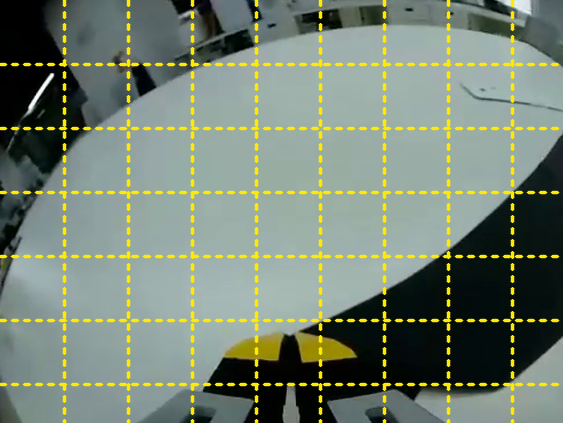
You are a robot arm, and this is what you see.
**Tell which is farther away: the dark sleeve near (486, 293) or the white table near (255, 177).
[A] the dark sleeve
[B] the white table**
B

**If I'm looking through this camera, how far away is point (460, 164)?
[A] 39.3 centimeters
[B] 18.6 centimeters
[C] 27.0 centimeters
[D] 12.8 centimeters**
B

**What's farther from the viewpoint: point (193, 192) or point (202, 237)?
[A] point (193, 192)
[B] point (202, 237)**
A

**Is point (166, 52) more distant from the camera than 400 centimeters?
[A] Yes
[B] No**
B

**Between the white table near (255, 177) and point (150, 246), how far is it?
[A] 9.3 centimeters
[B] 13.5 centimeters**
B

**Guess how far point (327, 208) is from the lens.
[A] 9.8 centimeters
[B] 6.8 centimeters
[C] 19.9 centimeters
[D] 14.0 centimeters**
C

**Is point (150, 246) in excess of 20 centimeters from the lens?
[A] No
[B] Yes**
B

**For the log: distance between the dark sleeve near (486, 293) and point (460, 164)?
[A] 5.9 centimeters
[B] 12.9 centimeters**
B

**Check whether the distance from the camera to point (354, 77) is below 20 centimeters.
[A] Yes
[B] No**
B

